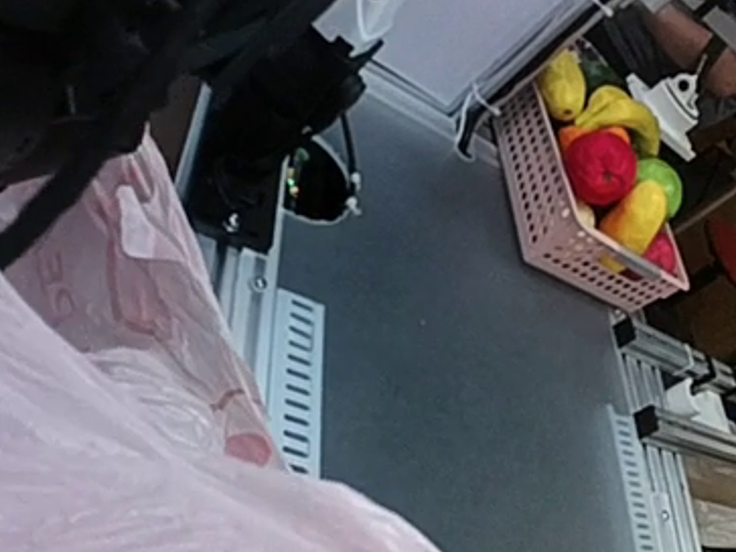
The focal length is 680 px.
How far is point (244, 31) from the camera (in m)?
0.166
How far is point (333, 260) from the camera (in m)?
0.516
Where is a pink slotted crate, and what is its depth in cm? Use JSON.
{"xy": [560, 246], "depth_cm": 66.6}
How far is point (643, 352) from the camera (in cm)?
73.6
